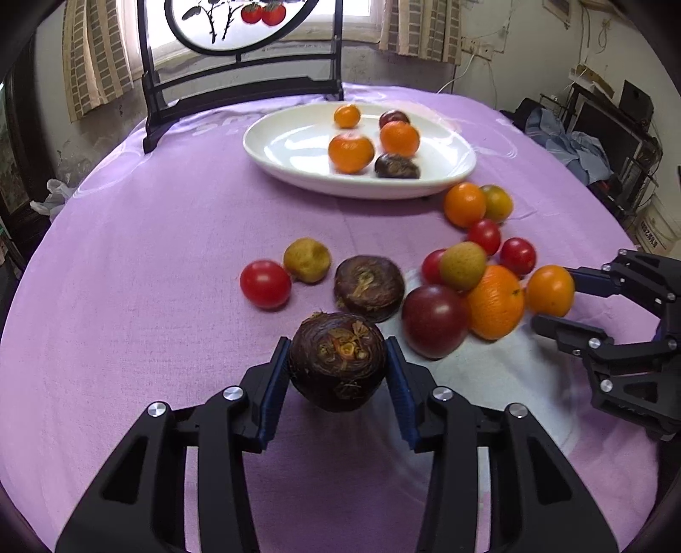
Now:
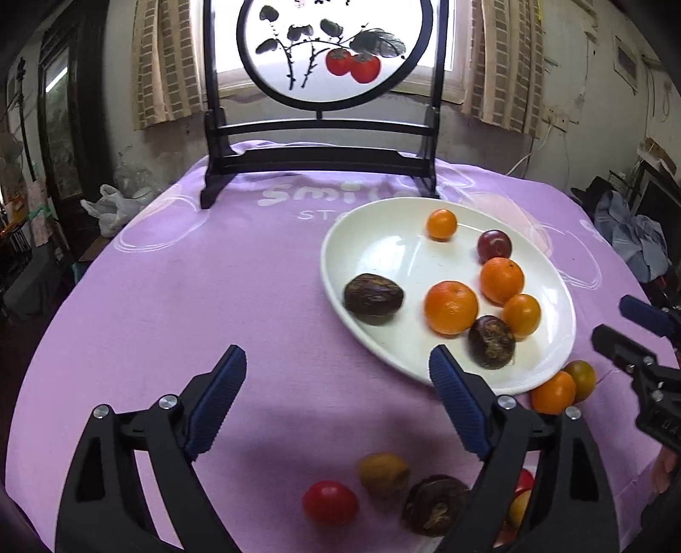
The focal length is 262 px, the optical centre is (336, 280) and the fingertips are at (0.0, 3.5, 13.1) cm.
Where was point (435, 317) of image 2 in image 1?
[337, 159]
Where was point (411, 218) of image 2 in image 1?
[321, 116]
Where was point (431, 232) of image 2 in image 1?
[338, 122]
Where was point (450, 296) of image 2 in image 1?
[344, 139]
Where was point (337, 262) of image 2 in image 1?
[257, 143]
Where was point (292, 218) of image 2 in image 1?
[222, 135]
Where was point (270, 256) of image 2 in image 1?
[206, 159]
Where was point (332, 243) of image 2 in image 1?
[253, 133]
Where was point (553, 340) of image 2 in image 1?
[454, 165]
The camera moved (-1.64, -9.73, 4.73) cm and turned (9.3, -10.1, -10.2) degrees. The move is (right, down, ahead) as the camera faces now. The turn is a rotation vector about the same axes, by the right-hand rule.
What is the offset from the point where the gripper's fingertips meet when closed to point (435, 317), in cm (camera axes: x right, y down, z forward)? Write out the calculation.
Same point in image 1: (337, 159)
Lens distortion: too large to triangulate
Depth ≈ 18.0 cm
Right of the camera ≈ 7.2 cm
Down from the camera ≈ 2.7 cm
From the fingertips = (right, down, depth) − fingertips = (7.2, 2.7, 18.0) − (0.0, 3.5, 13.1) = (7.2, -0.8, 4.9) cm
Between the fingers? no
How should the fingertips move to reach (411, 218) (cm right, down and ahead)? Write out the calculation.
Same point in image 1: (321, 116)
Lens distortion: too large to triangulate
Depth ≈ 30.0 cm
Right of the camera ≈ 9.0 cm
Down from the camera ≈ -7.4 cm
From the fingertips = (right, down, depth) − fingertips = (9.0, -7.4, 30.0) − (0.0, 3.5, 13.1) = (9.0, -10.9, 16.9) cm
Between the fingers? no
